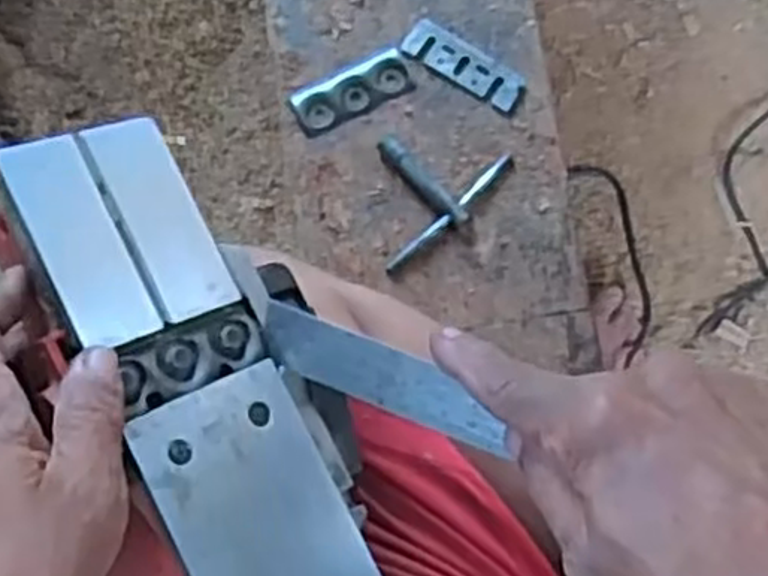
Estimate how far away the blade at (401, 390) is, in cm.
41.8
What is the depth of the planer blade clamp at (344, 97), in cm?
68.2
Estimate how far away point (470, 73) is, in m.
0.68
